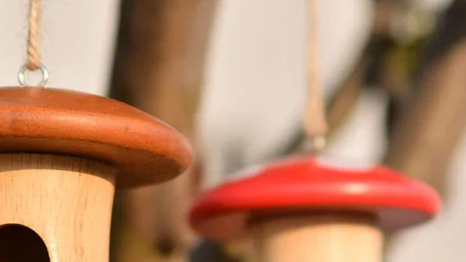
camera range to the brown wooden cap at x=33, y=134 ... 50.8cm
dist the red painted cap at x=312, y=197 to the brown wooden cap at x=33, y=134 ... 13.2cm
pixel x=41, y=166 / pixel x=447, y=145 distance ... 28.2cm
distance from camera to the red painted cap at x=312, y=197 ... 60.5cm
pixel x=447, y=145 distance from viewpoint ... 76.8cm
